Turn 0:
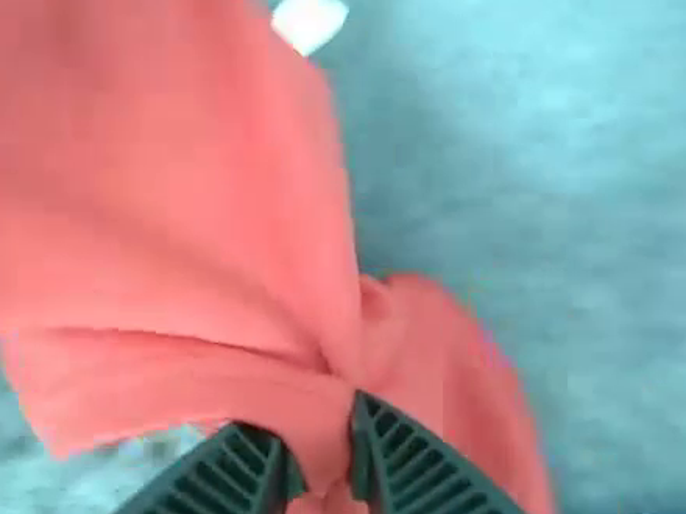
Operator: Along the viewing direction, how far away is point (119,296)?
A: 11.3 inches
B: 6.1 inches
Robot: B
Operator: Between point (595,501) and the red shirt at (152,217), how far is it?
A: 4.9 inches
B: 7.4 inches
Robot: B
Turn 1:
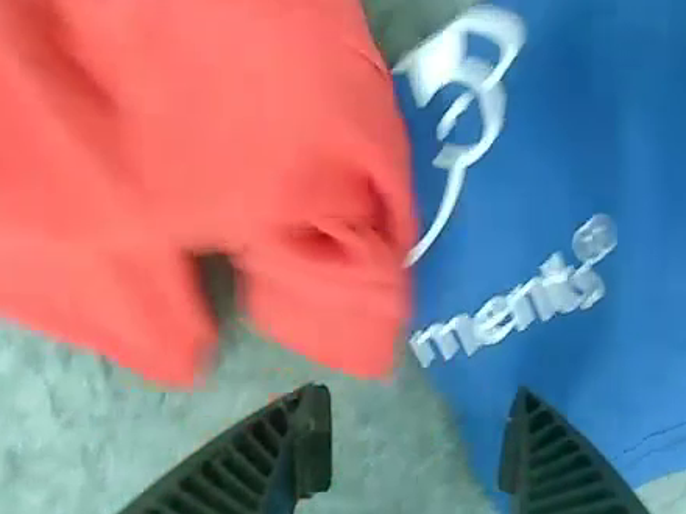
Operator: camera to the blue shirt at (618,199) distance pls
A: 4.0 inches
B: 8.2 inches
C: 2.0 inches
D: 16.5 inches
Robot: B
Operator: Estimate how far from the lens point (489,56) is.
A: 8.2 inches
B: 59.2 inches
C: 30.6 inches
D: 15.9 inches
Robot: A
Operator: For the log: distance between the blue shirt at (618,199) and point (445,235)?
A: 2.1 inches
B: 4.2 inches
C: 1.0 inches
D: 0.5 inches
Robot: A
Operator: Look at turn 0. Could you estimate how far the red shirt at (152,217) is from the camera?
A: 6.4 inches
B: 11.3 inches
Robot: A
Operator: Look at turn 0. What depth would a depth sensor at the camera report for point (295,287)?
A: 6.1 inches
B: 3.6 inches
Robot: A
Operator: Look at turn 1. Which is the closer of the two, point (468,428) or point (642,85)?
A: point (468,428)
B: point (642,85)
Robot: B
